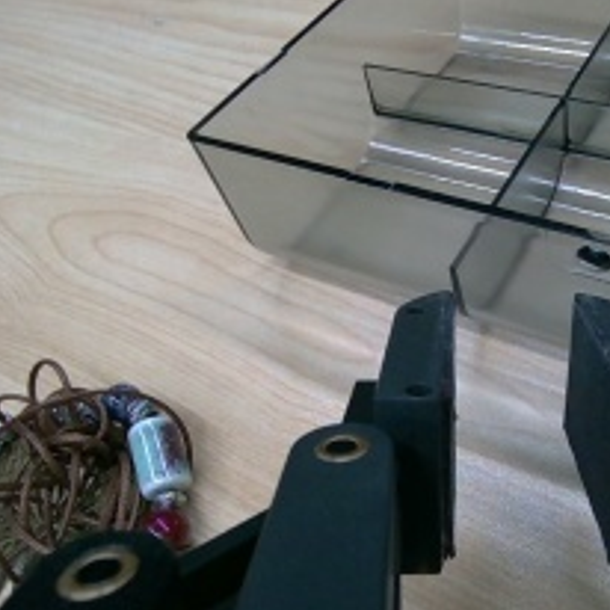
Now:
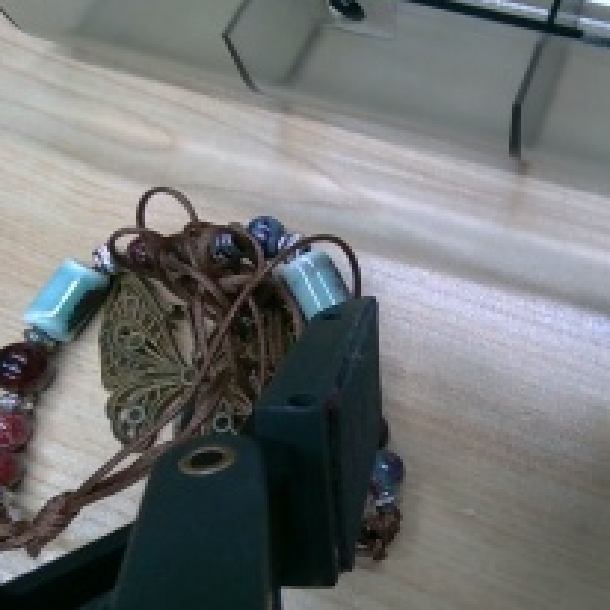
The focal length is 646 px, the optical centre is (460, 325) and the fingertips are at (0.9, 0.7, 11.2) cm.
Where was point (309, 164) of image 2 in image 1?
[509, 388]
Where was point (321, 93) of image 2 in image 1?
[524, 320]
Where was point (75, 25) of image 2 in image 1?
[293, 240]
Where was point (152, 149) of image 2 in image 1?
[352, 360]
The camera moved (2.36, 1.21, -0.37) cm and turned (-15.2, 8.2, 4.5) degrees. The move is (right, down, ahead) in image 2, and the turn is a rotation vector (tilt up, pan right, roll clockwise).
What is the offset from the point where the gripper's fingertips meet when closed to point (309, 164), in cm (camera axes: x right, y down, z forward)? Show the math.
In image 1: (509, 388)
Lens distortion: small
Corrected for the turn = (509, 388) rotated by (15.2, -8.2, -4.5) degrees = (414, 215)
Disparity in x = 414 − 309 = 105 px
Pixels from centre = 414 − 460 = -46 px
Depth = (focal length × move right − pixels from centre × move ahead) / disparity = (646 × 2.36 − (-46) × (-0.37)) / 105 = (1524.56 − 17.02) / 105 = 1507.54 / 105 = 14.4 cm
Right of the camera = (x − centre x) × depth / focal length = (309 − 460) × 14.4 / 646 = -3.4 cm
Down from the camera = (y − centre y) × depth / focal length = (164 − 325) × 14.4 / 646 = -3.6 cm
From the fingertips = (right, down, depth) − fingertips = (-3.4, -3.6, 14.4) − (0.9, 0.7, 11.2) = (-4.3, -4.3, 3.2) cm
If I closed now, would that point be between the fingertips? no
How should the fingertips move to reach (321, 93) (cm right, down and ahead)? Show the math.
In image 1: (524, 320)
Lens distortion: small
Corrected for the turn = (524, 320) rotated by (15.2, -8.2, -4.5) degrees = (424, 143)
Disparity in x = 424 − 321 = 103 px
Pixels from centre = 424 − 460 = -36 px
Depth = (focal length × move right − pixels from centre × move ahead) / disparity = (646 × 2.36 − (-36) × (-0.37)) / 103 = (1524.56 − 13.32) / 103 = 1511.24 / 103 = 14.7 cm
Right of the camera = (x − centre x) × depth / focal length = (321 − 460) × 14.7 / 646 = -3.2 cm
Down from the camera = (y − centre y) × depth / focal length = (93 − 325) × 14.7 / 646 = -5.3 cm
From the fingertips = (right, down, depth) − fingertips = (-3.2, -5.3, 14.7) − (0.9, 0.7, 11.2) = (-4.1, -6.0, 3.5) cm
If I closed now, would that point be between the fingertips? no
